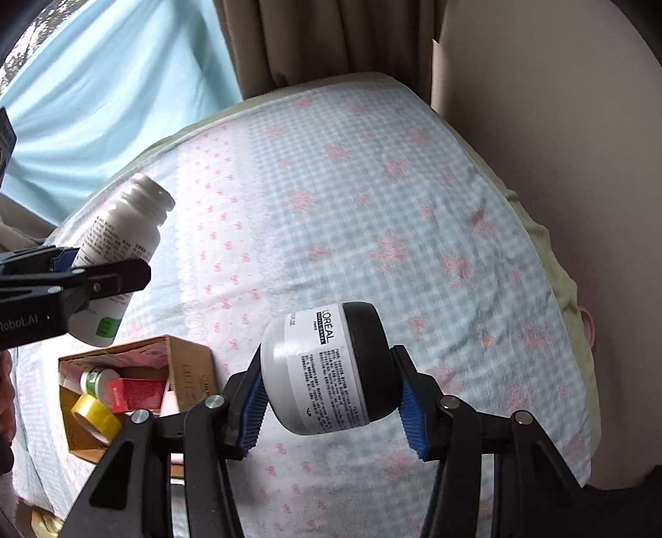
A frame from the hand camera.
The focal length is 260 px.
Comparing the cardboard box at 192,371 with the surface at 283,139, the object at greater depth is the surface at 283,139.
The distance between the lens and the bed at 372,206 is 38.9 centimeters.
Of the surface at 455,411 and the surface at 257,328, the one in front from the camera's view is the surface at 455,411.
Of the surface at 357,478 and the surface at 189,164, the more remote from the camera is the surface at 189,164.
